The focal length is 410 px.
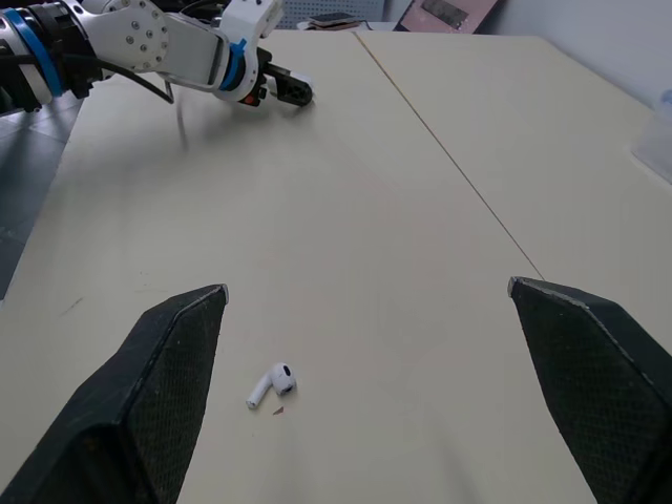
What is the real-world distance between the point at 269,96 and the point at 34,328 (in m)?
0.356

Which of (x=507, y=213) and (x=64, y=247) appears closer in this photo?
(x=64, y=247)

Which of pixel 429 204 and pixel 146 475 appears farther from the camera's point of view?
pixel 429 204

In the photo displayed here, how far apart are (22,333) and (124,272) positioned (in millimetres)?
69

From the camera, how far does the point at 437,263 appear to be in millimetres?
330

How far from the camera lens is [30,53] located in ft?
0.948

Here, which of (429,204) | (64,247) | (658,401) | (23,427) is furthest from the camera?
(429,204)

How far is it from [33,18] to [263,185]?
0.202m

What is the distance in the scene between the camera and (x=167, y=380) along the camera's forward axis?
6.8 cm

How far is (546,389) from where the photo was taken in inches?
3.41

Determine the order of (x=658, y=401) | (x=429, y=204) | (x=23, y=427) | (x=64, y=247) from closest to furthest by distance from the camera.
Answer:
(x=658, y=401) < (x=23, y=427) < (x=64, y=247) < (x=429, y=204)

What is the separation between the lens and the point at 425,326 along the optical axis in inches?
11.18

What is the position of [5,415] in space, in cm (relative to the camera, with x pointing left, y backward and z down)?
(17.7, -21.6, 8.6)

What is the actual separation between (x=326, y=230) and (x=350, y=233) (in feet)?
0.067

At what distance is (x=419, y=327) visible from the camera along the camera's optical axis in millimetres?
283

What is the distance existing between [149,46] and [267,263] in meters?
0.204

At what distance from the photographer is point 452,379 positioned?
25.7cm

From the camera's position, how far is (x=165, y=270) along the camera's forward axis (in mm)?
296

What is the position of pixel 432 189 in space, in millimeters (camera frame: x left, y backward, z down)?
(-94, -401, -64)

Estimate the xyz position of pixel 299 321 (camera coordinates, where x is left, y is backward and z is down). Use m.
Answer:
(0.025, -0.276, 0.046)

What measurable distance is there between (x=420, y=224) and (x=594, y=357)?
296mm

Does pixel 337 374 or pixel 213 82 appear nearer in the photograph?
pixel 337 374

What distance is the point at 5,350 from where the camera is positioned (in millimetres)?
241
